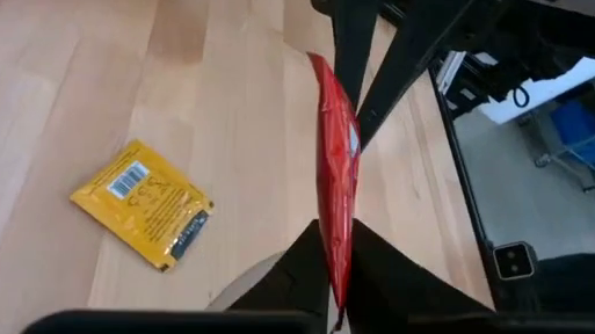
How far into the scene is point x=155, y=252, counting from the camera? (Unit: metres) Tell me briefly.
Answer: I'd say 0.239 m.
How far into the scene is point x=367, y=189, counting from the camera? (Unit: metres) Tell me briefly.
Answer: I'd say 0.412 m.
How far into the scene is point x=451, y=268, counting from the camera? (Unit: metres) Tell me briefly.
Answer: I'd say 0.448 m.
How far into the scene is point x=455, y=80, counting from the camera? (Unit: metres) Tell me briefly.
Answer: I'd say 0.771 m.
How far into the scene is point x=172, y=111, counting from the camera? (Unit: metres) Tell me briefly.
Answer: I'd say 0.299 m.
How far into the scene is point x=348, y=266, counting from the camera? (Unit: metres) Tell me briefly.
Answer: I'd say 0.079 m.
I'd like the distance from the camera to point x=142, y=146. (Unit: metres) Tell me briefly.
Answer: The depth is 0.267 m.
how far apart point x=348, y=266 and point x=155, y=252
(Unit: metres) Tell me briefly.
Answer: Close to 0.192 m.
